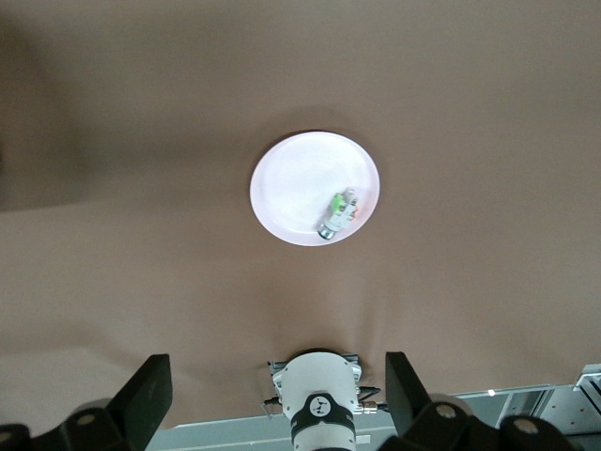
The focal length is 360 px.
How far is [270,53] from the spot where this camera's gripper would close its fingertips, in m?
0.374

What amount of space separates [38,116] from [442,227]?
1.940 feet

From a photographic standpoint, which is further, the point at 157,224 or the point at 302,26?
the point at 157,224

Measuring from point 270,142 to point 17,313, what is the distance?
555 millimetres

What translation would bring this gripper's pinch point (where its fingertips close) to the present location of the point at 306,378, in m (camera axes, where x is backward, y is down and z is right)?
(-0.541, 0.234, 0.018)

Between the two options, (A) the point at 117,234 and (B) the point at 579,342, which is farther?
(B) the point at 579,342

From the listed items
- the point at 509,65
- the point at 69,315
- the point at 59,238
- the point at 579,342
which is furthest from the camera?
the point at 579,342

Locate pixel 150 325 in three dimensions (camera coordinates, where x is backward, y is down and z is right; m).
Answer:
(-0.675, 0.184, -0.284)

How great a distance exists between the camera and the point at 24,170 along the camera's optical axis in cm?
49.0

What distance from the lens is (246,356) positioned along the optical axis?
745 millimetres

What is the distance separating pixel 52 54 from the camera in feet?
1.358

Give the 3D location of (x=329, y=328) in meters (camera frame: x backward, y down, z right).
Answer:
(-0.707, 0.197, 0.051)

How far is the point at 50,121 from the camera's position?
1.498 feet

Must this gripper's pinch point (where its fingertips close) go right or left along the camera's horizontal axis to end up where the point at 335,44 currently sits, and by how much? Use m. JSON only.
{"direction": "right", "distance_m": 0.050}

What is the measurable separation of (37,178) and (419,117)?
52.9cm

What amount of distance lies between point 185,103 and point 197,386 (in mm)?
616

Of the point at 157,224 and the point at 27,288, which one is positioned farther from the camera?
the point at 27,288

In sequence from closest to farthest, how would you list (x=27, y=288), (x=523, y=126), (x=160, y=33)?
(x=160, y=33), (x=523, y=126), (x=27, y=288)

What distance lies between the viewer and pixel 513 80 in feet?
1.509

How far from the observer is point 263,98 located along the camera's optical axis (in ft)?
1.496

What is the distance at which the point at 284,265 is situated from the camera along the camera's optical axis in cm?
61.2

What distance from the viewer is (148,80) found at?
17.17 inches

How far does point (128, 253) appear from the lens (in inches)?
22.81

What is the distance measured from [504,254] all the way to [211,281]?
1.666 feet

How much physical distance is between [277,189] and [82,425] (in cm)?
44.0

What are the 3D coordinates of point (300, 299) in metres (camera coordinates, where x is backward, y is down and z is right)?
(-0.659, 0.131, -0.003)

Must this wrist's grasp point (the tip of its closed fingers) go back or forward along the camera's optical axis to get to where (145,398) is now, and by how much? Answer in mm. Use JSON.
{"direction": "back", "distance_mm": 40}
